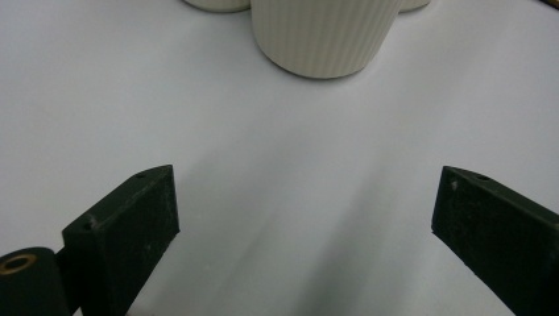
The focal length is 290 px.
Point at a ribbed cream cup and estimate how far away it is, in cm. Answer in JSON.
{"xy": [319, 36], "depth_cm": 14.5}
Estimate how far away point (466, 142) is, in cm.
16.8
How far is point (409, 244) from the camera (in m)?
0.14
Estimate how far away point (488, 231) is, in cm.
7.1
